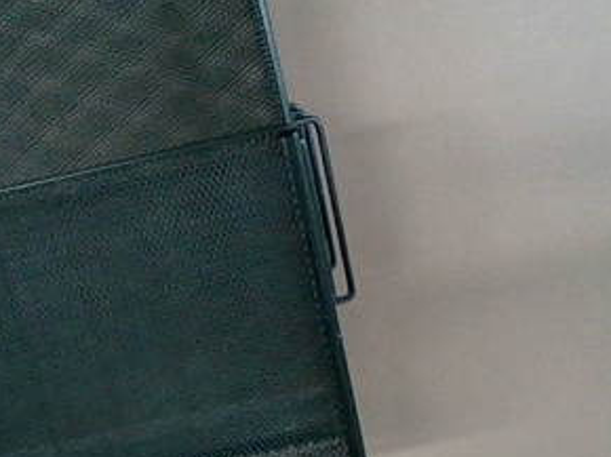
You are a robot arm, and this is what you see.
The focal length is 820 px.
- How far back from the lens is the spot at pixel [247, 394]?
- 0.535 m
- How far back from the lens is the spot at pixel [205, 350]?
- 0.529 m
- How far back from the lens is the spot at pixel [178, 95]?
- 0.500 m
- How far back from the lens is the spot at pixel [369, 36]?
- 0.505 m
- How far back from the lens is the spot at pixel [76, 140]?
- 0.500 m
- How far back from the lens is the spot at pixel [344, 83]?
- 0.509 m
